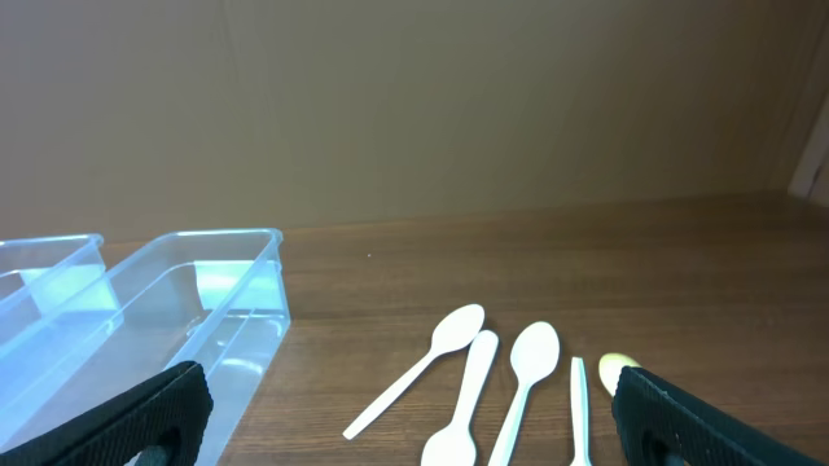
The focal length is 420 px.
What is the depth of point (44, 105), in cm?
55.6
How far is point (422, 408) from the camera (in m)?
0.317
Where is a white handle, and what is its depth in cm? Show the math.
Location: (381, 403)
Edge pixels: (345, 437), (435, 354)
Apparent size = sqrt((435 - 345)^2 + (437 - 354)^2) = 122 px
True size ≈ 9.9 cm
Depth = focal length * true size / apparent size = 420 * 9.9 / 122 = 34.1 cm
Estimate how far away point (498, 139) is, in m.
0.585
